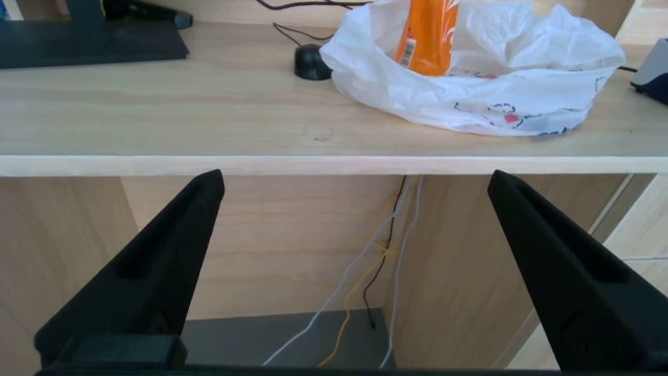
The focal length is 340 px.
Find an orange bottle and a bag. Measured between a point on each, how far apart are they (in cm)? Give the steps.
Orange bottle: at (425, 42), depth ≈ 40.1 cm
Bag: at (539, 102), depth ≈ 32.9 cm
Difference across the image ≈ 12.9 cm
Depth difference = 40.1 − 32.9 = 7.2 cm
Total distance = √(difference across the image² + depth difference²) = √(12.9² + 7.2²) = 14.8 cm
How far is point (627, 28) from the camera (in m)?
0.639
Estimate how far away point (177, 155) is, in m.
0.279
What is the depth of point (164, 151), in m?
0.281
